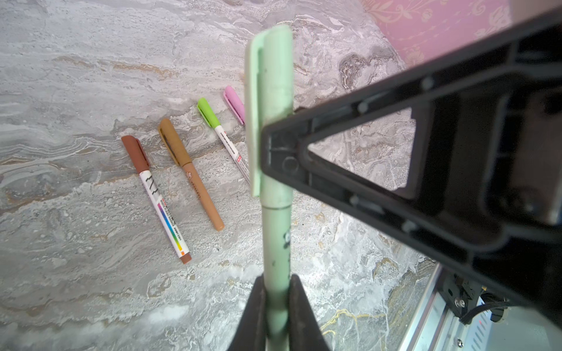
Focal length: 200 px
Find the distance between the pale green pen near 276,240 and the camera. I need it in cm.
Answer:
7.4 cm, roughly.
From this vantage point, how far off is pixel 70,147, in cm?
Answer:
That's 20.0 cm.
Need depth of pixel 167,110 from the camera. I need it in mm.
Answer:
It's 246 mm away.
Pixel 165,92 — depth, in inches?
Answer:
9.9 in, roughly.
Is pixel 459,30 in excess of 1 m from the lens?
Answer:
No
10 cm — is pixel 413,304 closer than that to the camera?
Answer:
No
